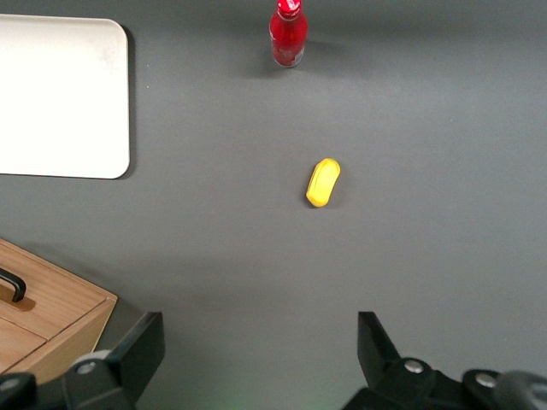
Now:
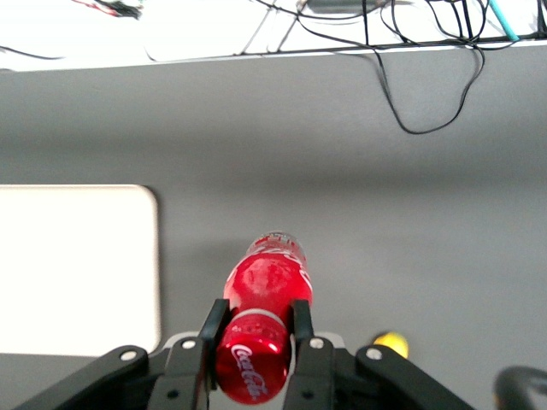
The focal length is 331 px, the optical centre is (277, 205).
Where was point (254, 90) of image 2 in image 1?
out of view
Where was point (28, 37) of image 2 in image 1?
out of view
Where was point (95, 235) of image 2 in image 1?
[69, 66]
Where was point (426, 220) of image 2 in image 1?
[362, 66]
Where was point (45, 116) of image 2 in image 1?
out of view
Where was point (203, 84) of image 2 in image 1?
out of view
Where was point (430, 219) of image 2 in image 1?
[365, 64]
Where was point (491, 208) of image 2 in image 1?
[416, 58]
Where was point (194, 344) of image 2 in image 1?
on the gripper
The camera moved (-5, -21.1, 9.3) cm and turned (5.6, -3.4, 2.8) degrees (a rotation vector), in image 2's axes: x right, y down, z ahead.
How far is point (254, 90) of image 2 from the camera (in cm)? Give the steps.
Match in image 1: out of view, so can't triangulate
Depth ≈ 48.3 cm
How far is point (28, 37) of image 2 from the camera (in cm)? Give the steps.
Match in image 1: out of view, so can't triangulate
Depth ≈ 50.3 cm
